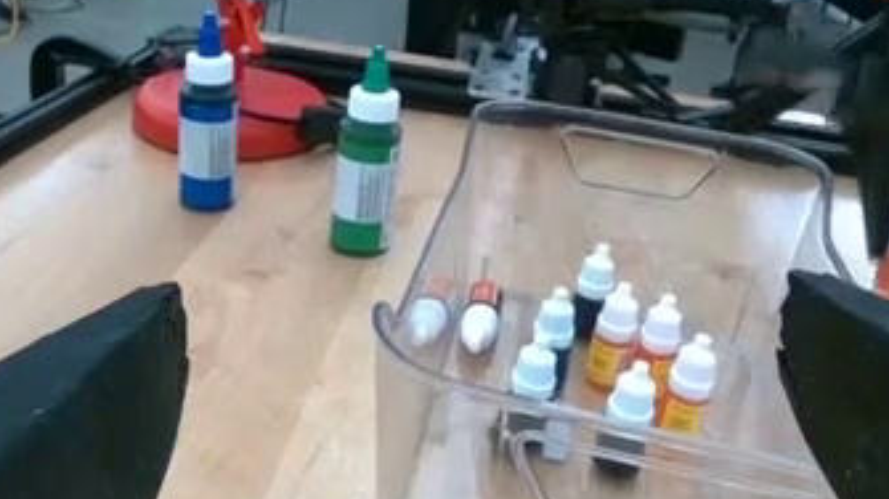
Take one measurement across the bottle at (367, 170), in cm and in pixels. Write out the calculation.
Actual size ≈ 11.5 cm
Opposite edges: (360, 256), (377, 50)
Size in pixels = √((377 − 360)² + (256 − 50)²) = 207 px
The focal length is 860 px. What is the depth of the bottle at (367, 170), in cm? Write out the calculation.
Depth = focal length × actual size / size in pixels = 860 × 11.5 / 207 = 47.8 cm
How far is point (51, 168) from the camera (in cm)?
53.9
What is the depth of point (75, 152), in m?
0.567
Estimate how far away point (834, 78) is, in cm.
41.6
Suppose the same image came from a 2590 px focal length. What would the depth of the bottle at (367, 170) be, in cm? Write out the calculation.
Depth = focal length × actual size / size in pixels = 2590 × 11.5 / 207 = 143.9 cm
